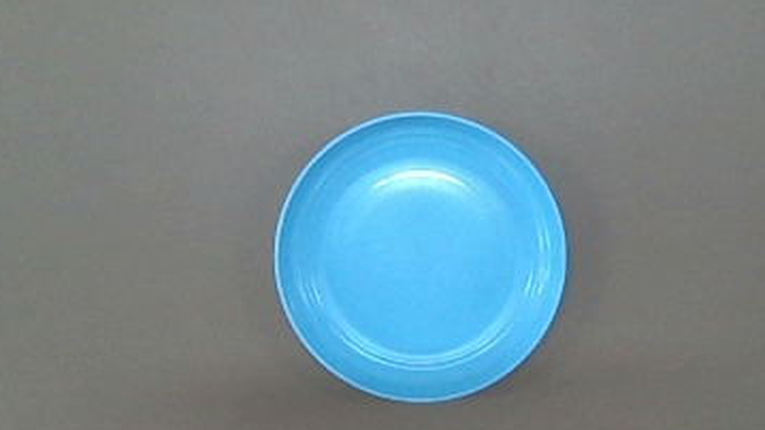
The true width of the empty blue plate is 19.7 centimetres.
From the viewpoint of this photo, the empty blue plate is 57.8 centimetres away.
